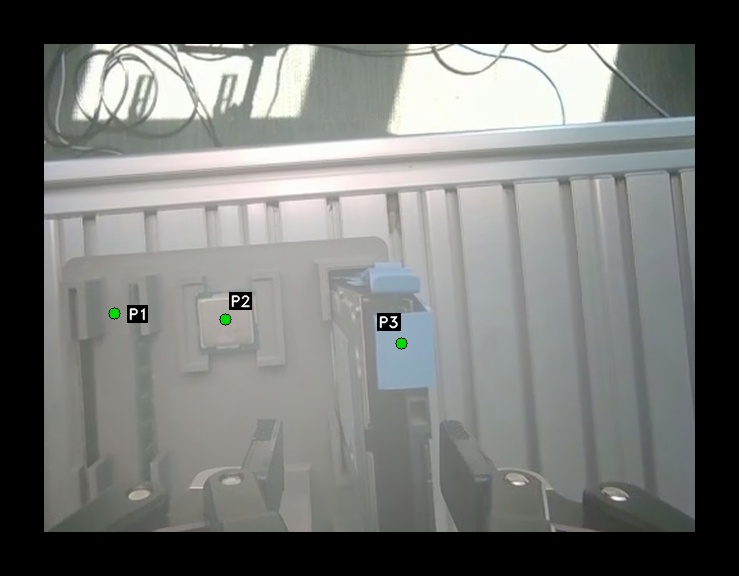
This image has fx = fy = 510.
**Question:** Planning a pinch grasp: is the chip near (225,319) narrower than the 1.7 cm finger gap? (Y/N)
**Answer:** N

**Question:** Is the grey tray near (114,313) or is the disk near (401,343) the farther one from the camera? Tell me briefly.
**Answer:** Looks like the grey tray.

